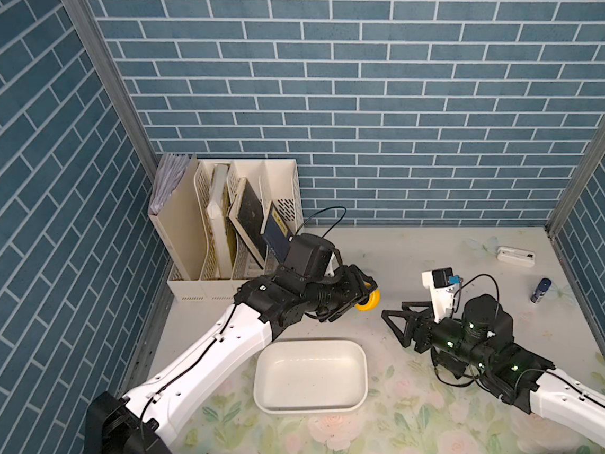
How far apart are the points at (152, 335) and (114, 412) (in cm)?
67.0
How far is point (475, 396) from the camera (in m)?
0.90
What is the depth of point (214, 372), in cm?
47.2
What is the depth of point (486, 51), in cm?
86.6
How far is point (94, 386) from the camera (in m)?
0.85
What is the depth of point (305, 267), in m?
0.58
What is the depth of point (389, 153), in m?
1.07
